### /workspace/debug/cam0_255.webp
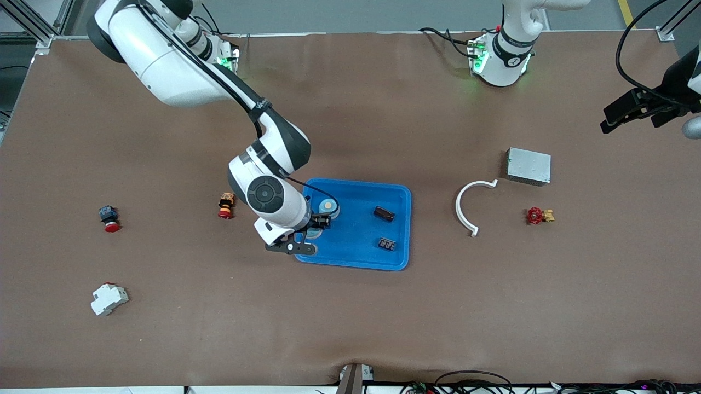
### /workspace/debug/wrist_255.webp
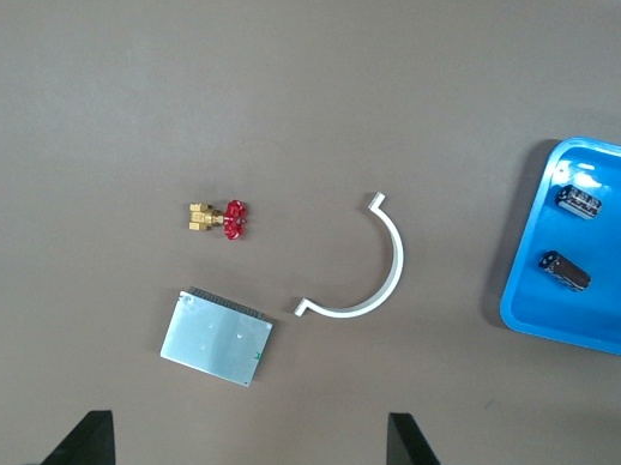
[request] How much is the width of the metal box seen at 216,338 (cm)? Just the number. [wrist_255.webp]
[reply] 13.1
